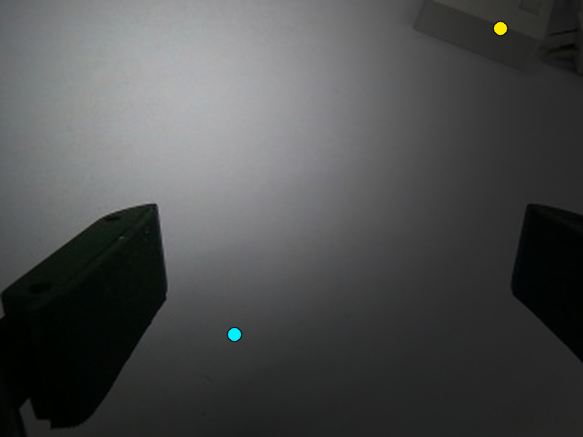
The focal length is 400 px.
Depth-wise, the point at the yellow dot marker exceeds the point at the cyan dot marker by 125 mm.
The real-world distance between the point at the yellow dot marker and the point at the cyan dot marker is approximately 266 mm.
